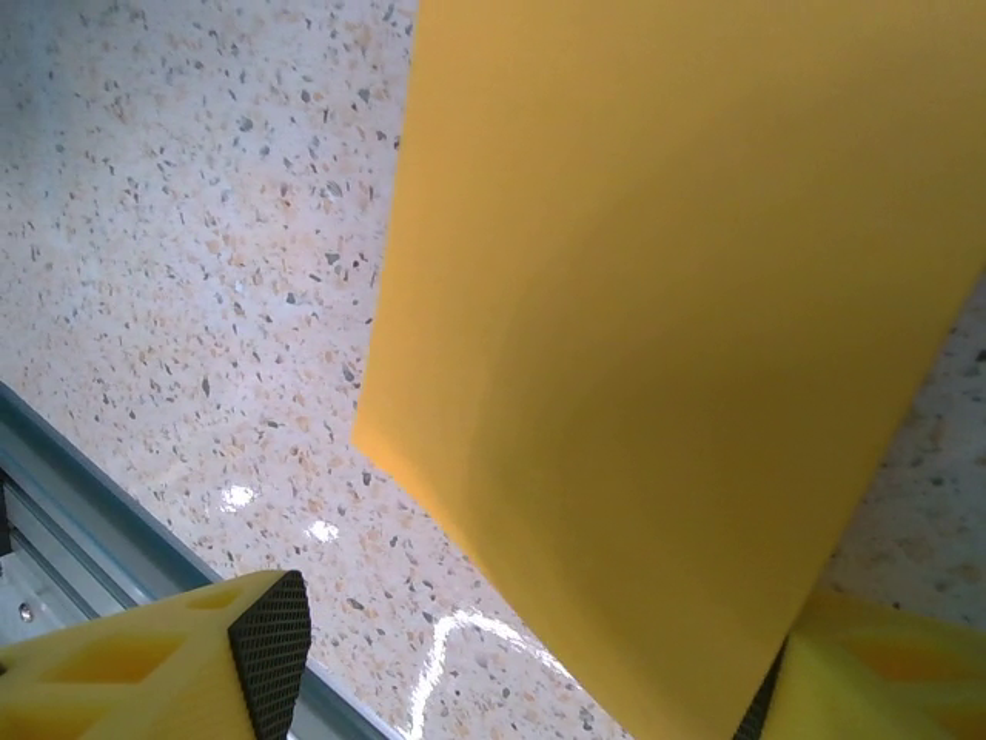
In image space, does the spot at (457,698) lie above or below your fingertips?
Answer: Below.
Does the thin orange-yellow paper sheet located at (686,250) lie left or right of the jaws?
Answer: Right.
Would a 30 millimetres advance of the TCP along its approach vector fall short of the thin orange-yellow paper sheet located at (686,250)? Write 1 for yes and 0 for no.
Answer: 0
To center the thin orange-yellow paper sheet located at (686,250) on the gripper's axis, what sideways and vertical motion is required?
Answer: Right: 26 millimetres; up: 50 millimetres.
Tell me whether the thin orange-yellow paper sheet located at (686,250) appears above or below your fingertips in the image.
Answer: Above.
